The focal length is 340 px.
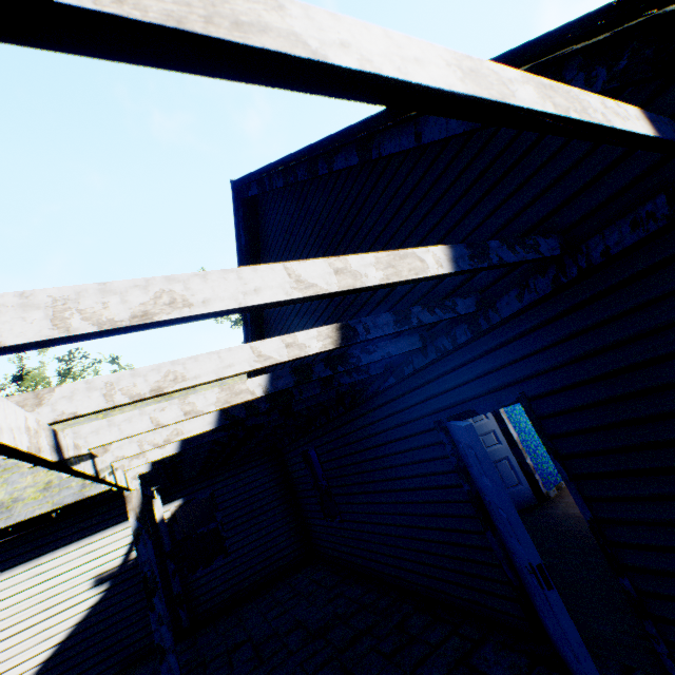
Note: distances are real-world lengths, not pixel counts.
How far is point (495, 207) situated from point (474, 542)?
3513mm

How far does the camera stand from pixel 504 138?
2586 millimetres

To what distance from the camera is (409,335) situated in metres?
3.59

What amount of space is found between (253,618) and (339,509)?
8.73ft

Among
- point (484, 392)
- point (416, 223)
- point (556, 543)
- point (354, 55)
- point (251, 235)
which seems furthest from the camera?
point (251, 235)

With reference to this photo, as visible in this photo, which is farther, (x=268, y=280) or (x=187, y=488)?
(x=187, y=488)

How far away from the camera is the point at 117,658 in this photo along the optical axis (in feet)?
22.3

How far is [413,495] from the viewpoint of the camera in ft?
14.9

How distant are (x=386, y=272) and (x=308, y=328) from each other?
4766mm

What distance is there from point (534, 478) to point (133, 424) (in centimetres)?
695

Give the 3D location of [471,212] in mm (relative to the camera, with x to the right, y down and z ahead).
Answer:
(1174, -1091, 2947)

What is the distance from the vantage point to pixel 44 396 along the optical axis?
4.99ft

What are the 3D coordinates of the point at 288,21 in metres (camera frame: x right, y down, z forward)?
(-0.08, -0.51, 0.55)

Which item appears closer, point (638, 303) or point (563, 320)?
point (638, 303)

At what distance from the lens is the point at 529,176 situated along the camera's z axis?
249 cm

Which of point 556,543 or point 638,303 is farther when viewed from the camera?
point 556,543

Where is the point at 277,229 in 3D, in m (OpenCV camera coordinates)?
(-1.14, -2.08, 6.48)

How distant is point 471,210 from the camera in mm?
2943

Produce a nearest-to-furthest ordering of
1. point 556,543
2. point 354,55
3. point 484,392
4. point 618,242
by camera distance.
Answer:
point 354,55 < point 618,242 < point 484,392 < point 556,543

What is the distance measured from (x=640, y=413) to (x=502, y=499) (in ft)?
3.59

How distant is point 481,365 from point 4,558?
9751 millimetres

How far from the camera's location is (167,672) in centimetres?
351

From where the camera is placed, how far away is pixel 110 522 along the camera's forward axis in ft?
25.0
